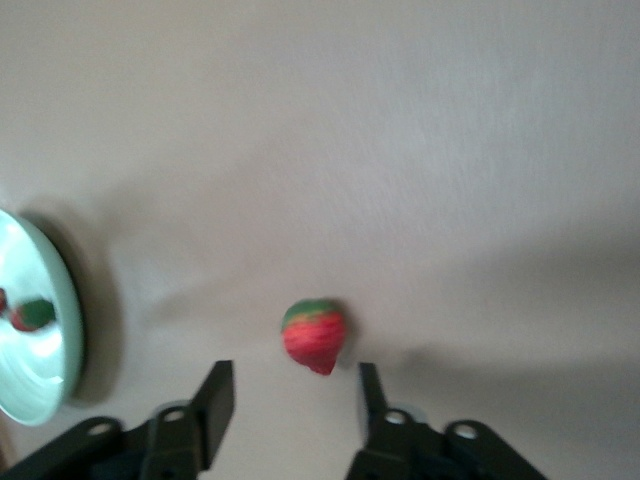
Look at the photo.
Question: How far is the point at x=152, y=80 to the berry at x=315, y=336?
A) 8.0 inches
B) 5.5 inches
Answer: A

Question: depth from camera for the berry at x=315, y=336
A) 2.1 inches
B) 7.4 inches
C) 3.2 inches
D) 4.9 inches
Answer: B

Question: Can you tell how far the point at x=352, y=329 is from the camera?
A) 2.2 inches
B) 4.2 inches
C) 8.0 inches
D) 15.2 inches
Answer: C

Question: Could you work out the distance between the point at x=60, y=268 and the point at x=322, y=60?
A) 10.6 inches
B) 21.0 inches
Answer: A

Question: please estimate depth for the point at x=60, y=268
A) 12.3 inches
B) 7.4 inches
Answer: A

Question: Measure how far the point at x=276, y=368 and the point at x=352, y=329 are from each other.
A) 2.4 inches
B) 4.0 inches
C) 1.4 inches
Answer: A

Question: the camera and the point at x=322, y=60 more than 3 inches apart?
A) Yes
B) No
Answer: A

